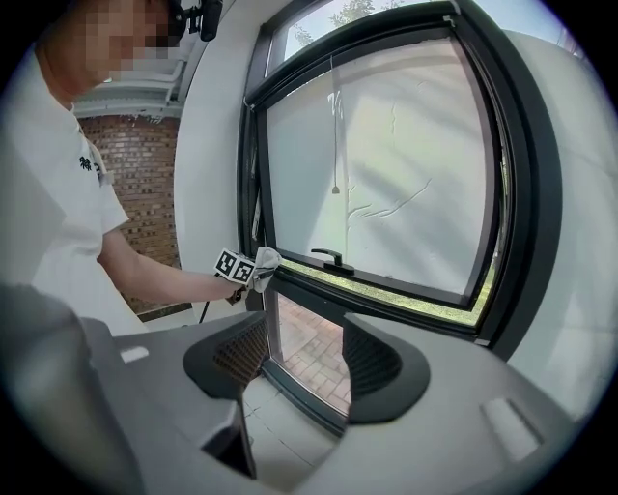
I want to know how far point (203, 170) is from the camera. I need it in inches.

18.5 inches

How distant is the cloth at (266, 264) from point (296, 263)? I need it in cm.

13.1 centimetres

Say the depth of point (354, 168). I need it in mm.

383 millimetres

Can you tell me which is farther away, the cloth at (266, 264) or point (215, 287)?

the cloth at (266, 264)

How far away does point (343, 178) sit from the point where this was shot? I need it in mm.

413 millimetres

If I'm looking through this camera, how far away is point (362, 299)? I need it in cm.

33.1 centimetres

